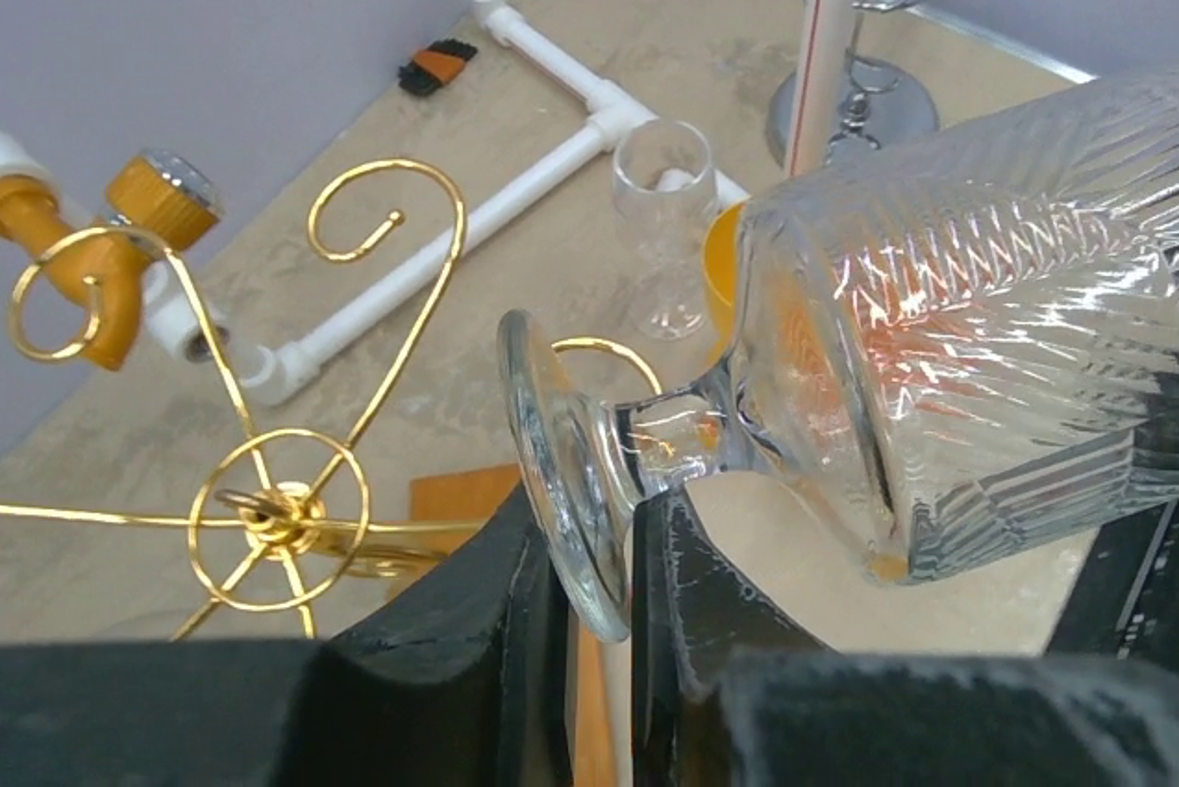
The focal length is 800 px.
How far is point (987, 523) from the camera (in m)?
0.105
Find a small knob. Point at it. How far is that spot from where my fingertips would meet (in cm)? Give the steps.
Where the fingertips would meet: pixel (612, 477), depth ≈ 14.8 cm
Small knob: pixel (165, 199), depth ≈ 31.3 cm
Forward = object depth - fingertip depth = 31.3 - 14.8 = 16.5 cm
Right of the fingertips ≈ -18.5 cm
Down from the fingertips ≈ -8.2 cm
Straight-line distance = √(forward² + right² + down²) = √(16.5² + (-18.5)² + (-8.2)²) = 26.1 cm
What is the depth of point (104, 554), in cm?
56.6
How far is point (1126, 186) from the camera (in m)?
0.103
